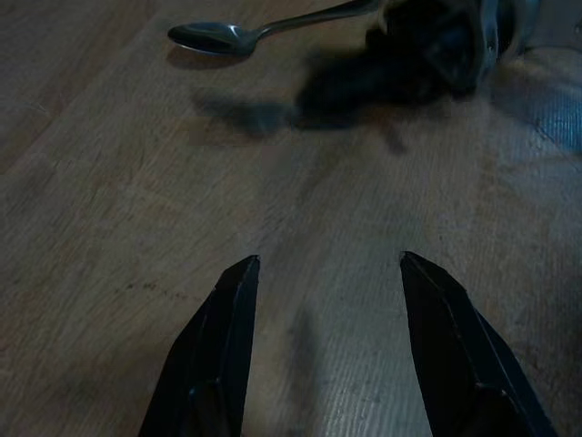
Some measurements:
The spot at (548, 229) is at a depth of 23.0 centimeters.
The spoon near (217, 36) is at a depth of 25.0 centimeters.
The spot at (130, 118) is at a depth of 23.8 centimeters.
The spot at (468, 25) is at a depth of 20.7 centimeters.
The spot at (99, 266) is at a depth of 19.1 centimeters.
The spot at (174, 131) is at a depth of 23.6 centimeters.
